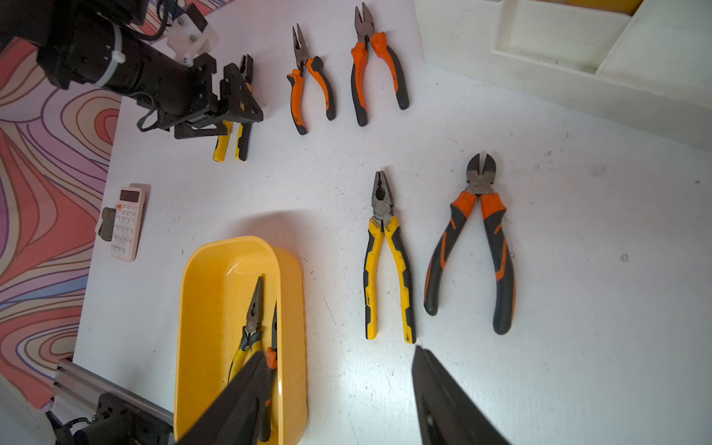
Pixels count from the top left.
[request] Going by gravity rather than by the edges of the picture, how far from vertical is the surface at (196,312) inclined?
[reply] around 9°
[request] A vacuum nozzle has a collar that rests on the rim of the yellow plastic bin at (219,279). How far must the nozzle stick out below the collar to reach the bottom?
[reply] around 5.9 cm
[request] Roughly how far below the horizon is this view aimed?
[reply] around 66°
